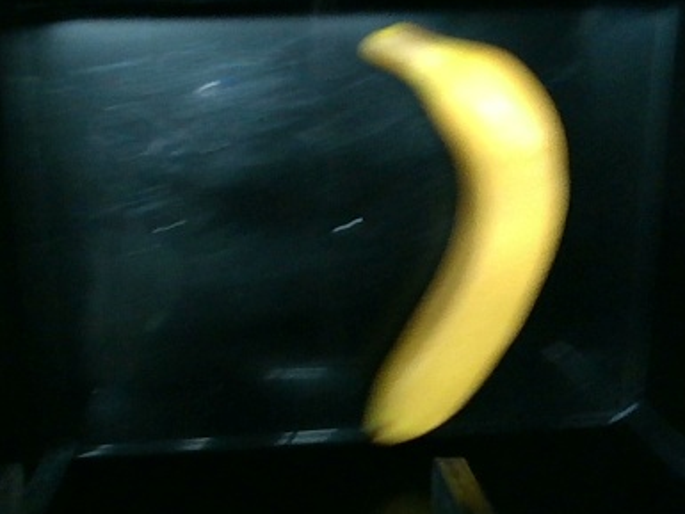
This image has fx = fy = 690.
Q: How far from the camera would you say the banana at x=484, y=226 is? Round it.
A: about 30 cm
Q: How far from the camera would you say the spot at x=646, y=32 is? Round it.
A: about 32 cm
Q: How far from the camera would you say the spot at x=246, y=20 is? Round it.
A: about 29 cm
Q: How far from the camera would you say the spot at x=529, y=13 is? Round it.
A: about 31 cm
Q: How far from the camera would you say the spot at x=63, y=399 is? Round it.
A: about 33 cm
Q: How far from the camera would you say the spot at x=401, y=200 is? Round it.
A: about 33 cm
